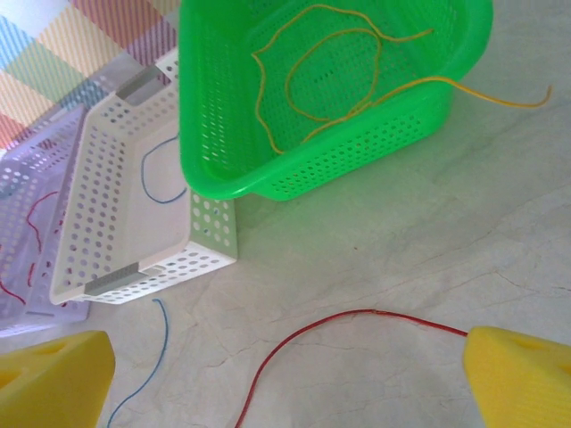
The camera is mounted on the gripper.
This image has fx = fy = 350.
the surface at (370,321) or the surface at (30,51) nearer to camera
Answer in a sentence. The surface at (370,321) is the nearer one.
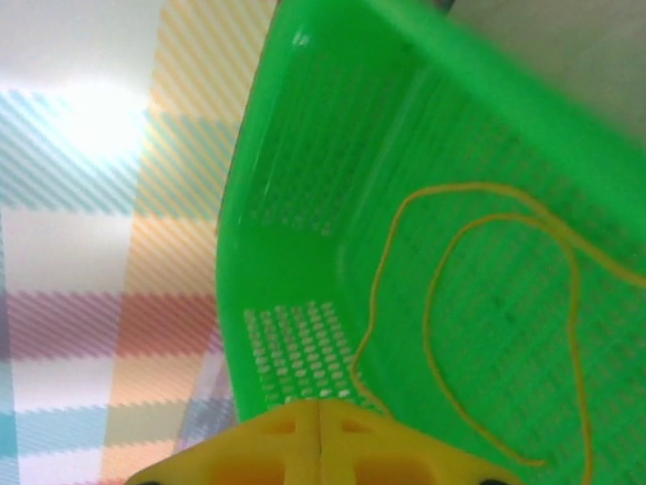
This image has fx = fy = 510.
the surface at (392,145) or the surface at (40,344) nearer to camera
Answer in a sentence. The surface at (392,145) is the nearer one.
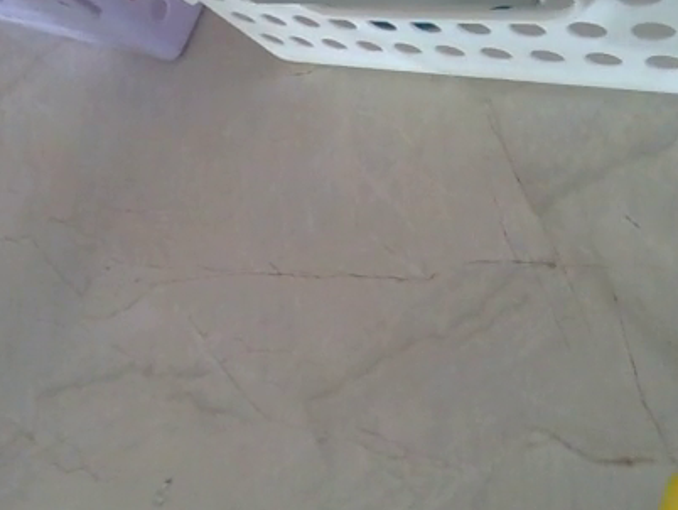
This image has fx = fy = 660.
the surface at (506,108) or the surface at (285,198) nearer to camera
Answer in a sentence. The surface at (506,108) is the nearer one.
